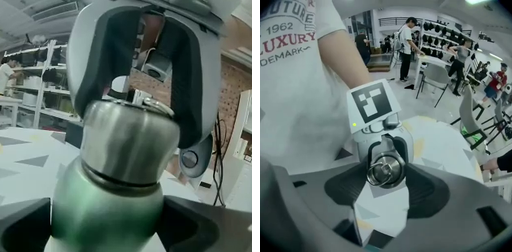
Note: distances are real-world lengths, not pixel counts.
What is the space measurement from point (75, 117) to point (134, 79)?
1.332m

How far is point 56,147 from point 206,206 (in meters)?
0.342

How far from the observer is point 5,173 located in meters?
0.131

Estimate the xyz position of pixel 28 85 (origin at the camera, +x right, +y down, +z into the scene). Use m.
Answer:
(-1.987, -0.907, 2.036)

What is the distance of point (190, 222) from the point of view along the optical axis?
96 mm

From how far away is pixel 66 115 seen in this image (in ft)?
6.560

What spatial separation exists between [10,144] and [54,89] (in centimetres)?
223.1

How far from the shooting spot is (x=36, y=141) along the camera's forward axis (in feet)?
0.951

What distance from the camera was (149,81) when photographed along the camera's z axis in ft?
7.571

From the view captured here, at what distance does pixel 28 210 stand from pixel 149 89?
2432 mm

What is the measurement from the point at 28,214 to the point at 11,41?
5.682m

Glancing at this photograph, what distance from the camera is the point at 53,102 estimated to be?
240.4cm

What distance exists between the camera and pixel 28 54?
2.078 m

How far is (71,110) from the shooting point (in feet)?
7.142

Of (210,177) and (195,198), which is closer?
(195,198)

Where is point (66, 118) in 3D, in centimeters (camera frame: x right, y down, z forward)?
(-100.4, -14.8, 194.3)

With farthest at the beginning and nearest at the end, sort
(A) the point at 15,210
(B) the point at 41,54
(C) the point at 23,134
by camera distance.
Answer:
(B) the point at 41,54, (C) the point at 23,134, (A) the point at 15,210

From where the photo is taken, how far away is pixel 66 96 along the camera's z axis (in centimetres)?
222.0

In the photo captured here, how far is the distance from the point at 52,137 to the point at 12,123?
3.582 ft

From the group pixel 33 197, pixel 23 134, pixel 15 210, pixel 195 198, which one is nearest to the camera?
pixel 15 210

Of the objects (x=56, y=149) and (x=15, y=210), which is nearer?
(x=15, y=210)

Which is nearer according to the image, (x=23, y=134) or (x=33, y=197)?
(x=33, y=197)

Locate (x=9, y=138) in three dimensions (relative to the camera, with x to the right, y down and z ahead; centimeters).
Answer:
(-32.2, 2.8, 24.6)
